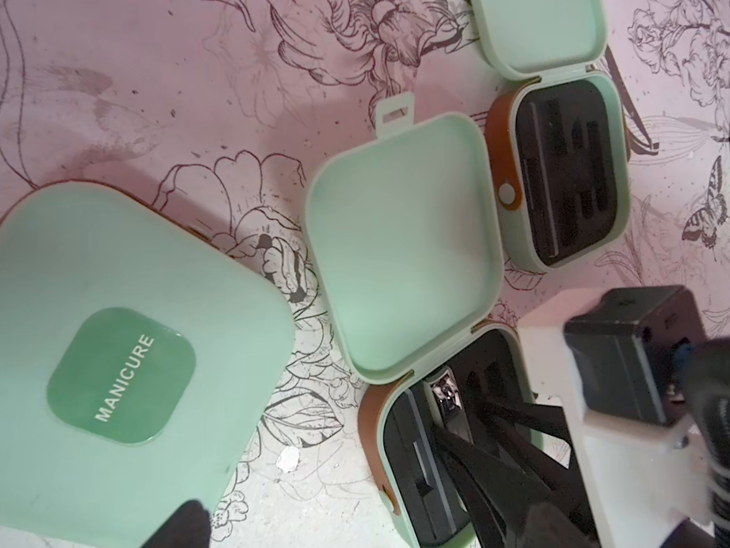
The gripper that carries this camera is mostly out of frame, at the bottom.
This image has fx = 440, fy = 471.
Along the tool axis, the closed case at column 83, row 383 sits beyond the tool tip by 2.1 inches.
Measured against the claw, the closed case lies left.
